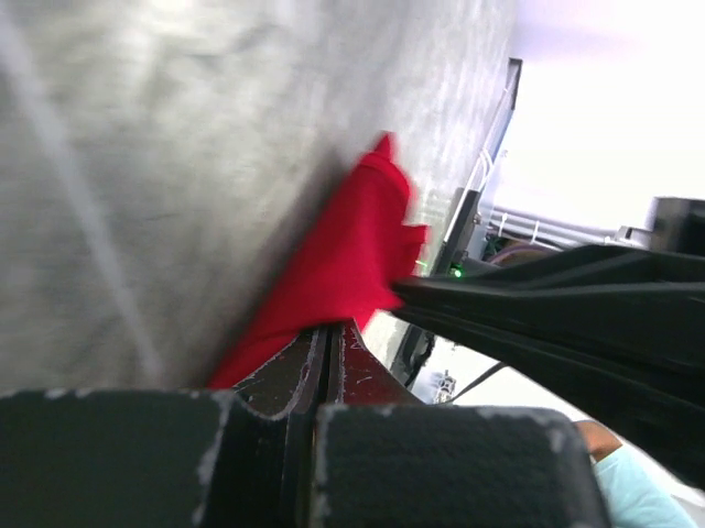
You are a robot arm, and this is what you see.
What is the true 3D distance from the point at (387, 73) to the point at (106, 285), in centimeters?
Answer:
Roughly 14.0cm
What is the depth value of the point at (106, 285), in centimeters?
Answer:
Roughly 8.4cm
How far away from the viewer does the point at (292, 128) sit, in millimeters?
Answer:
Roughly 127mm
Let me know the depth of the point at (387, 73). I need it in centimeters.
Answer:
Roughly 17.7cm
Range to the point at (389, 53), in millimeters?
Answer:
Roughly 174mm
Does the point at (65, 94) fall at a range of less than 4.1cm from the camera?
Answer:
No
